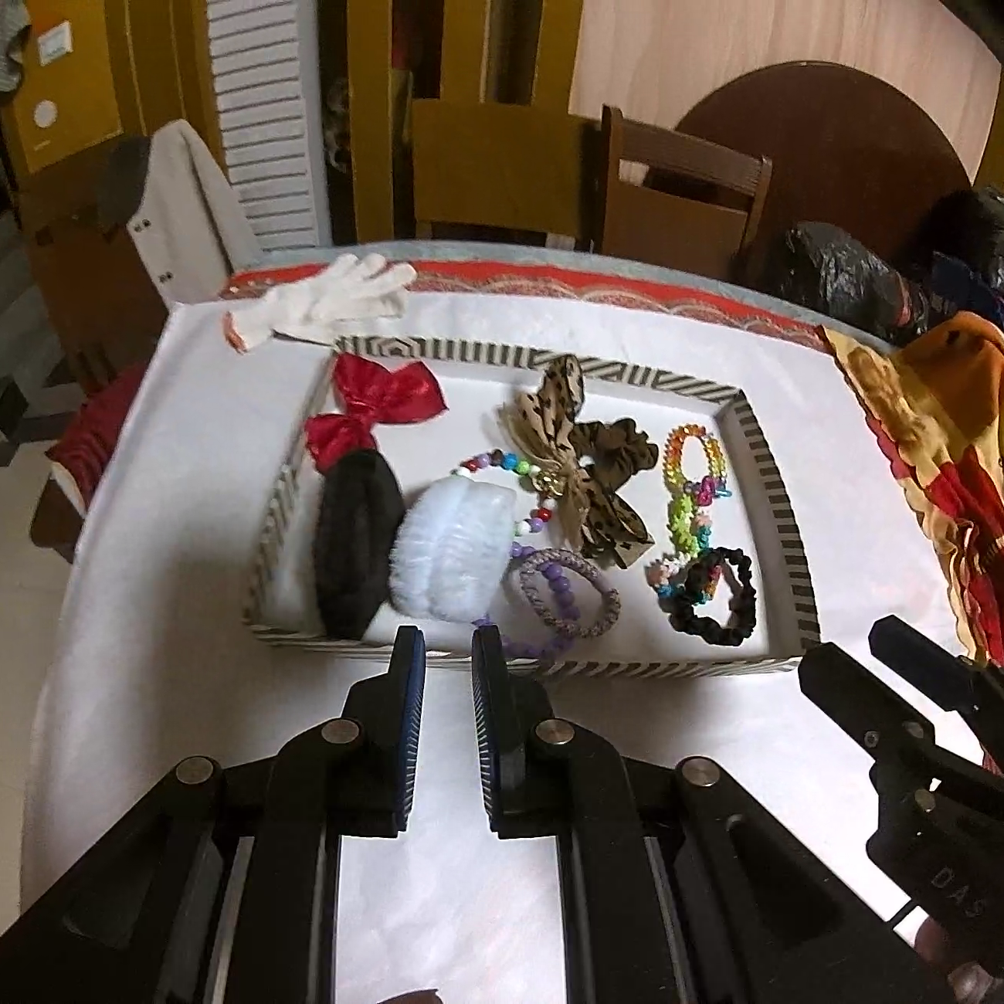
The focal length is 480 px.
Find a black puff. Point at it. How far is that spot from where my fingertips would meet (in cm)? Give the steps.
Where the fingertips would meet: pixel (449, 642), depth: about 13.1 cm
Black puff: pixel (361, 500), depth: about 25.3 cm
Forward = object depth - fingertip depth = 25.3 - 13.1 = 12.2 cm
Right of the fingertips: about -4.8 cm
Down from the fingertips: about -4.5 cm
Distance = sqrt(forward^2 + right^2 + down^2) = sqrt(12.2^2 + (-4.8)^2 + (-4.5)^2) = 13.9 cm
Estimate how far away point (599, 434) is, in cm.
30.4
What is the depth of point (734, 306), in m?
0.481
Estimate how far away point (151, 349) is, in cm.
83.6
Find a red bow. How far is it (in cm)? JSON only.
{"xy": [374, 395], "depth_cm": 31.8}
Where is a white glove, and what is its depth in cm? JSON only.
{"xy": [310, 308], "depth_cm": 40.2}
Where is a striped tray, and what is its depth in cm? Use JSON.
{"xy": [481, 374], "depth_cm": 35.4}
